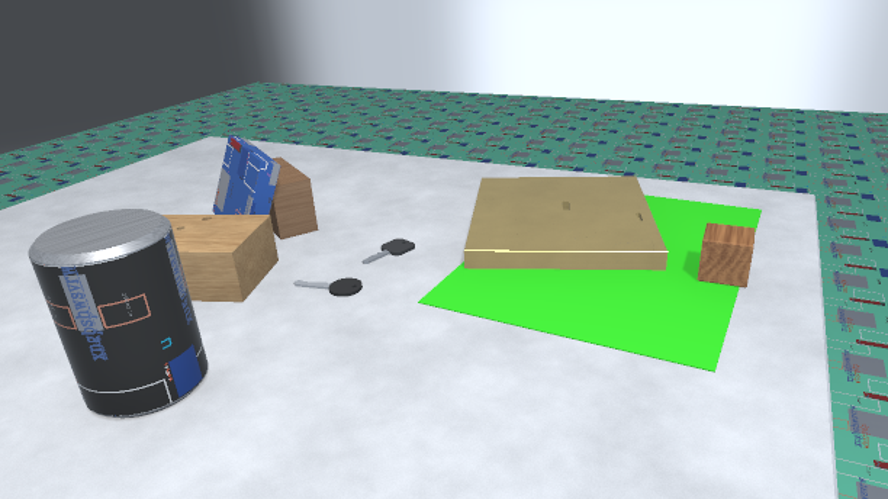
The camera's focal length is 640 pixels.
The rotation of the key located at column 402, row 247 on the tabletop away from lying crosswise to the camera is 45 degrees.
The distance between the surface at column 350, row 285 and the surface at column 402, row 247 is 8 cm.
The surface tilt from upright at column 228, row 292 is 0 degrees.
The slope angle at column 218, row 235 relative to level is 0 degrees.
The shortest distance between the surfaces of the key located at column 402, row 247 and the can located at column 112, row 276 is 17 cm.
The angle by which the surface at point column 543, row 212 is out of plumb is 90 degrees.
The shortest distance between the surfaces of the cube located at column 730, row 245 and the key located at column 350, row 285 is 27 cm.
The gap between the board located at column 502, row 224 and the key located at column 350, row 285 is 9 cm.
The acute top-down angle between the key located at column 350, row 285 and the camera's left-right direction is 25 degrees.
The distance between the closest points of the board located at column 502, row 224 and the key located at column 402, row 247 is 5 cm.
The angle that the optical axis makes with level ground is 25 degrees.
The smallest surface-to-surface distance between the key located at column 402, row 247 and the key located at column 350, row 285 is 3 cm.
